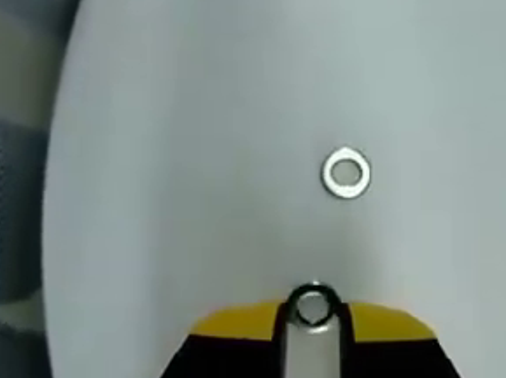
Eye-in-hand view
[request] How wide do my fingers need to spread to hold the loose washer (centimeters)? If something is missing from the image, reply can't see it.
[reply] 1.9
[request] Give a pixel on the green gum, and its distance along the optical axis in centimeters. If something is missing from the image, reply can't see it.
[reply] can't see it
[request] At which pixel can you see a held washer, and how far away, in centimeters? If something is missing from the image, reply can't see it.
[reply] (316, 307), 12.7 cm
